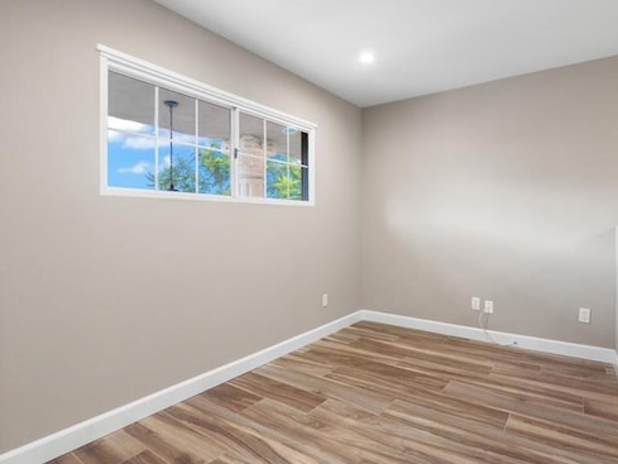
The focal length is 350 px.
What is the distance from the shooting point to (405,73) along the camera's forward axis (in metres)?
3.35

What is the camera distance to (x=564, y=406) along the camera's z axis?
2.30 metres

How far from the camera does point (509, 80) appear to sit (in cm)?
338

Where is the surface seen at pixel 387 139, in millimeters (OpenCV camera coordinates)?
(966, -1131, 4217)

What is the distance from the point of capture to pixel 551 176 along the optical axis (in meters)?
3.19

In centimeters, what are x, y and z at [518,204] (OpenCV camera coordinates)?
(209, -28, 338)

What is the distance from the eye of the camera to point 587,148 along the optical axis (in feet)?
9.88

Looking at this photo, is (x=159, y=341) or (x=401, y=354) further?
(x=401, y=354)

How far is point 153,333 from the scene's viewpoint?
2.36 meters

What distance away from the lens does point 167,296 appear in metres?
2.43

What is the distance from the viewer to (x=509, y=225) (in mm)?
3435

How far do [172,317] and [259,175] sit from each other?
4.53 feet

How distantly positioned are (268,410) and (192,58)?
8.13ft

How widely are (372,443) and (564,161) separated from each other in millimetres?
2952

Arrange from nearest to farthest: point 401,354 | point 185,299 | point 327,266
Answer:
point 185,299 < point 401,354 < point 327,266

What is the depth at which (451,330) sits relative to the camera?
3.78 m

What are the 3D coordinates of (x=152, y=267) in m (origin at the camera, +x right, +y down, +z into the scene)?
(-1.00, 0.22, 2.34)

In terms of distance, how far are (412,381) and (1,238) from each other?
8.89ft

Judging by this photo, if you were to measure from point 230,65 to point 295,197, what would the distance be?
1.36 meters

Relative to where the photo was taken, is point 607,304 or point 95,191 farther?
point 607,304

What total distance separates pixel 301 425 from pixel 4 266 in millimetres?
1778

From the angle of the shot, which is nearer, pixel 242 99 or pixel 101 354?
pixel 101 354

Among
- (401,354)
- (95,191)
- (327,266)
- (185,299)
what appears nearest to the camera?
(95,191)
